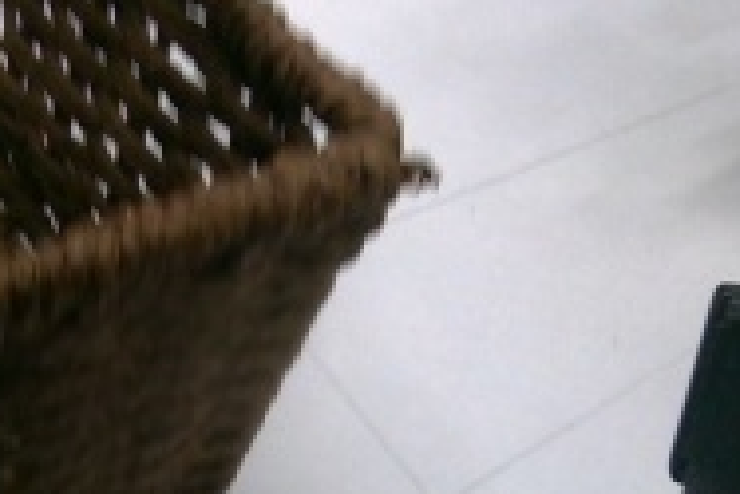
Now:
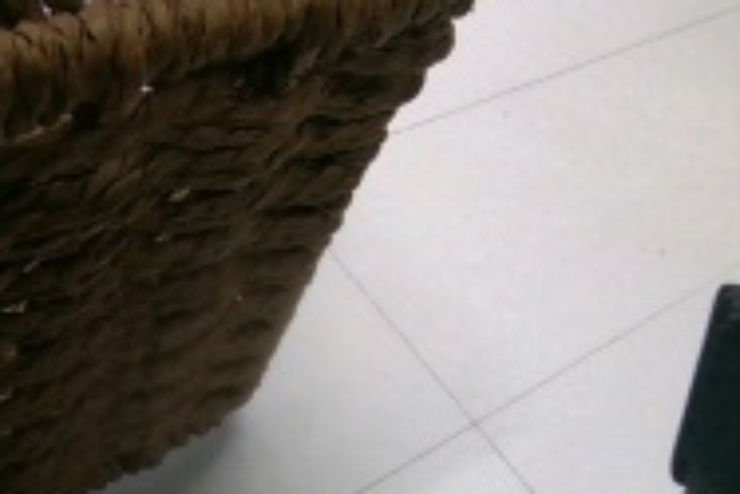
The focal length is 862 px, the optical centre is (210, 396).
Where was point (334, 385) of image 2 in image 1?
[306, 473]
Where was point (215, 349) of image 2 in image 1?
[192, 455]
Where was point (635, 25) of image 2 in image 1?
[595, 120]
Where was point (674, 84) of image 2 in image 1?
[631, 178]
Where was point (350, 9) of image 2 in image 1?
[287, 216]
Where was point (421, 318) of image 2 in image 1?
[388, 408]
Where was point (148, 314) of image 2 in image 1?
[129, 438]
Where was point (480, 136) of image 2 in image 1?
[447, 231]
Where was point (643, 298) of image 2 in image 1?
[596, 386]
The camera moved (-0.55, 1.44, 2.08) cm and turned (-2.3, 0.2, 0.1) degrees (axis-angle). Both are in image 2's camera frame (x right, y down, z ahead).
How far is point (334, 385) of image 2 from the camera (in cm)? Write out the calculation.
Match in image 1: (306, 473)
Lens distortion: small
Corrected for the turn = (306, 473) rotated by (2.3, -0.2, -0.1) degrees = (303, 438)
Parallax in y = 438 - 385 = 53 px
Pixels from centre = 438 - 396 = 42 px
Depth = (focal length * move down - pixels from centre * move ahead) / parallax = (862 * 1.44 - 42 * 2.08) / 53 = (1241.28 - 87.36) / 53 = 1153.92 / 53 = 21.8 cm
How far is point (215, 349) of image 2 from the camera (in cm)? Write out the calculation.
Match in image 1: (192, 455)
Lens distortion: small
Corrected for the turn = (192, 455) rotated by (2.3, -0.2, -0.1) degrees = (189, 420)
Parallax in y = 420 - 349 = 71 px
Pixels from centre = 420 - 396 = 24 px
Depth = (focal length * move down - pixels from centre * move ahead) / parallax = (862 * 1.44 - 24 * 2.08) / 71 = (1241.28 - 49.92) / 71 = 1191.36 / 71 = 16.8 cm
